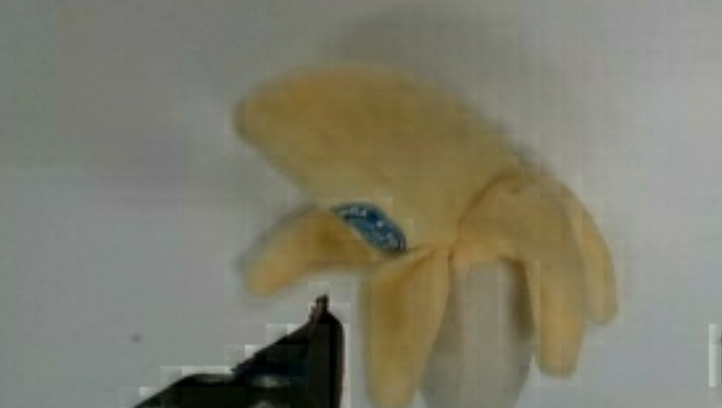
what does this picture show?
a soft, pale yellow toy that looks like a peeled banana lies on a light grey surface, with part of a black gripper poking in at the bottom.
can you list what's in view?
a pale yellow plush banana-like toy and a dark gripper tip on a plain light grey surface.
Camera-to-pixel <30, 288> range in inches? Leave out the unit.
9.4
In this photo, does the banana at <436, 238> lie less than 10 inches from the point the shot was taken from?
Yes
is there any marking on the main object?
yes, a blue oval label
